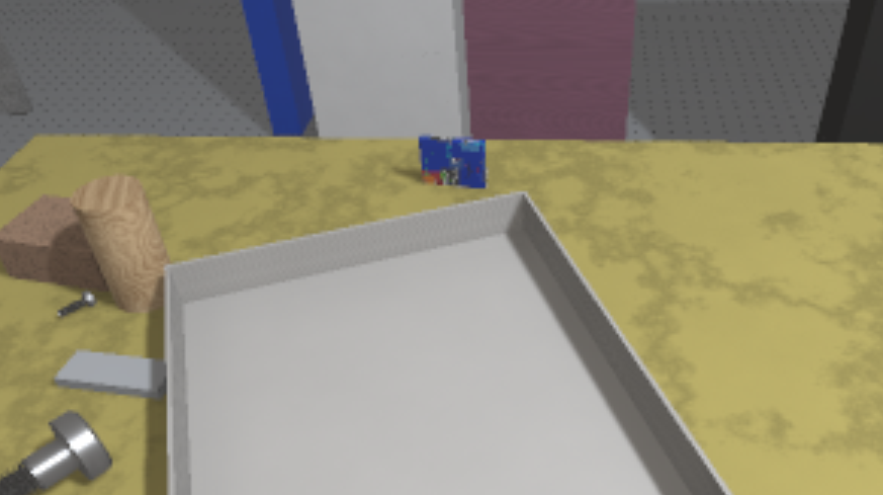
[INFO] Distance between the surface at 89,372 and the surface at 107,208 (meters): 0.100
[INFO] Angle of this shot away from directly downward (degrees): 55
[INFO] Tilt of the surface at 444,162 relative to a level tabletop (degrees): 90
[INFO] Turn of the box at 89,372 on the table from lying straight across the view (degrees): 14
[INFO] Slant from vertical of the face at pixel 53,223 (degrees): 90
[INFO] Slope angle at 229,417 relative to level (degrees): 0
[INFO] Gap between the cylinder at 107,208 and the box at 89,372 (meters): 0.046
